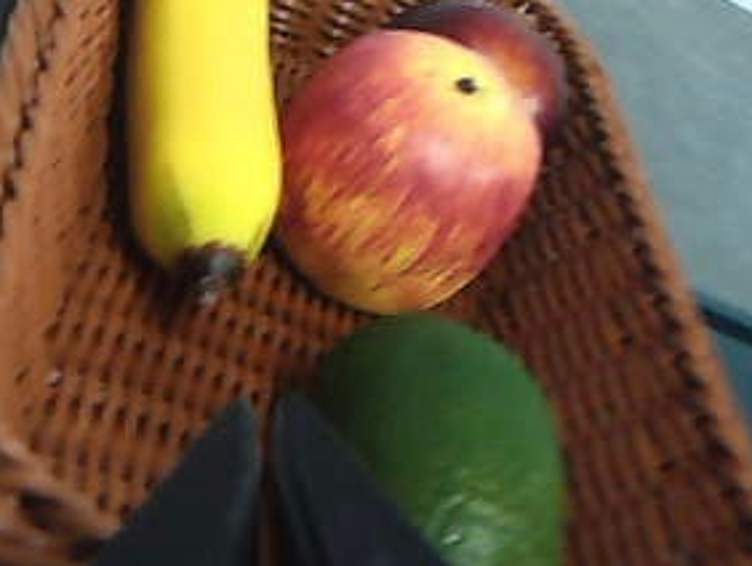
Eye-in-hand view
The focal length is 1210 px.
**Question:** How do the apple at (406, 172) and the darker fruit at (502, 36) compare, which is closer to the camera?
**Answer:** The apple

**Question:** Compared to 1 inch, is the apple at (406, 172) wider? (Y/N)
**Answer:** Y

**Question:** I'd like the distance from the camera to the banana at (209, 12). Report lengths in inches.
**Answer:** 12.7 inches

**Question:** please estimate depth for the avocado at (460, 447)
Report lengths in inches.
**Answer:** 9.2 inches

